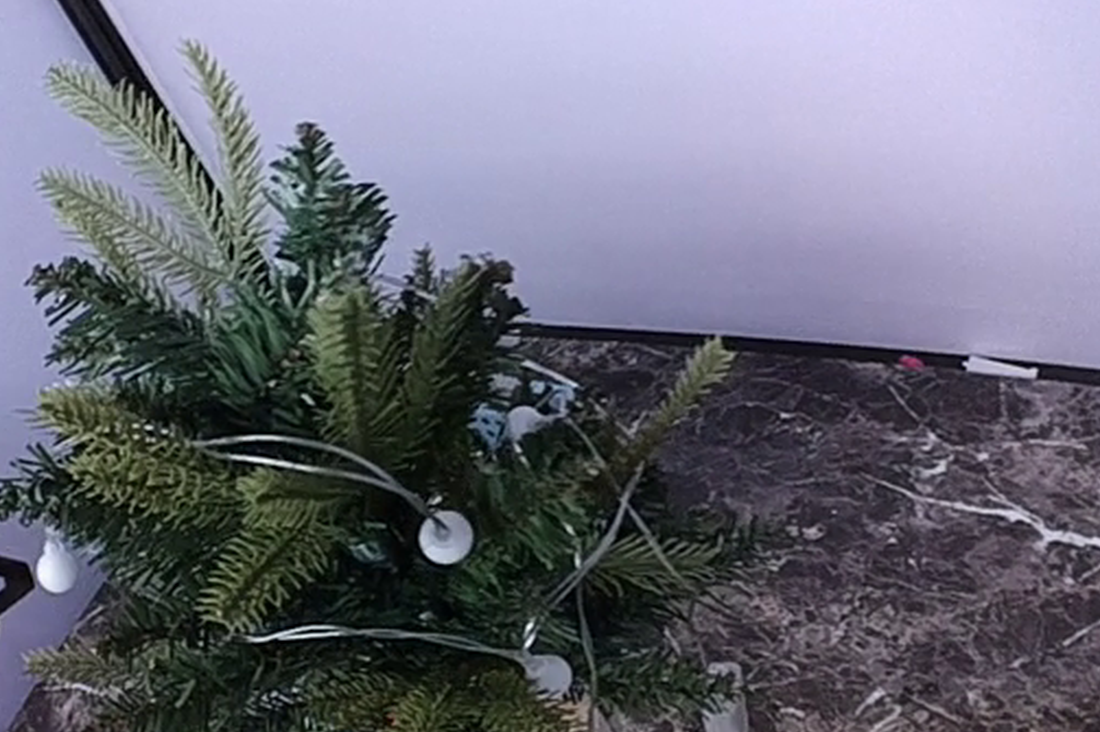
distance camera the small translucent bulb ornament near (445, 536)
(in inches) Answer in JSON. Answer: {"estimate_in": 8}
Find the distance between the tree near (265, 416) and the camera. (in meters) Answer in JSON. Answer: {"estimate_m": 0.21}
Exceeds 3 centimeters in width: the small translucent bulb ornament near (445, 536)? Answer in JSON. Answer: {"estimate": false}
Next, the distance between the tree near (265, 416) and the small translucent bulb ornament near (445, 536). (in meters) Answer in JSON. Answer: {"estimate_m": 0.06}
